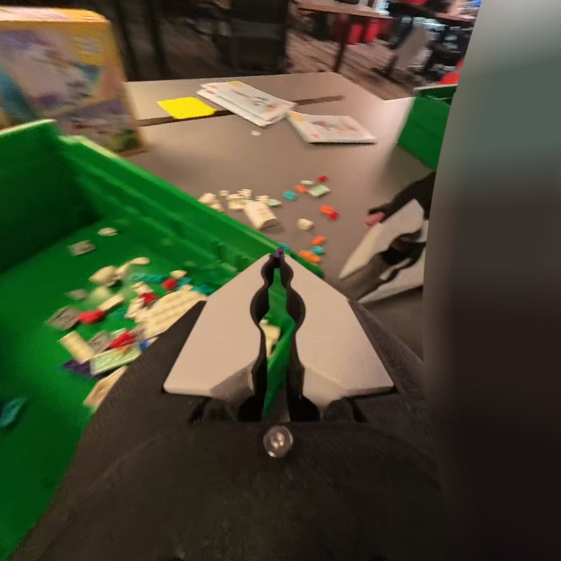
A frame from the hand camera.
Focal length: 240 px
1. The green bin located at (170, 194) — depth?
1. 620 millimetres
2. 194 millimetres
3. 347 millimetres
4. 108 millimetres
2.
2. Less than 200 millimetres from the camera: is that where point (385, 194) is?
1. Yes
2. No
2.
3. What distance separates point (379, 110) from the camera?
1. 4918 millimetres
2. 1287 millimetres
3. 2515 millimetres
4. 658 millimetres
4.
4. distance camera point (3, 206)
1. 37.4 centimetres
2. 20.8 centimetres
2.
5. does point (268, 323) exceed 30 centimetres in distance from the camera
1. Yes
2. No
2.
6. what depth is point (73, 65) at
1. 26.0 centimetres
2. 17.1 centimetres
1.
